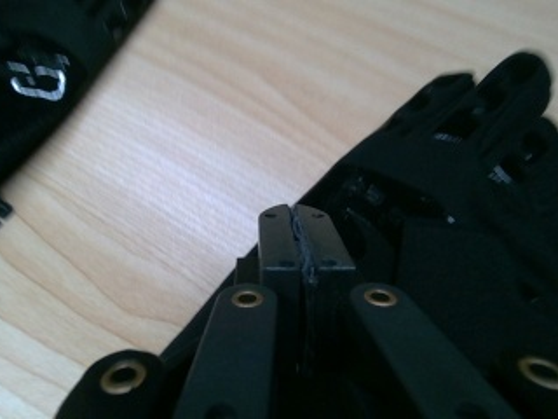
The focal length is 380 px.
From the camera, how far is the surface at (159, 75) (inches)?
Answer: Roughly 6.7 inches.
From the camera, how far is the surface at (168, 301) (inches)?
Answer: Roughly 4.8 inches.
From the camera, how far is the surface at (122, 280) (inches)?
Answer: Roughly 4.9 inches.
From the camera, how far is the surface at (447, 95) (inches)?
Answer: Roughly 6.3 inches.
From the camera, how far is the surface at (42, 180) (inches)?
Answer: Roughly 5.5 inches.
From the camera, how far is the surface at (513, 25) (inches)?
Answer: Roughly 8.3 inches.
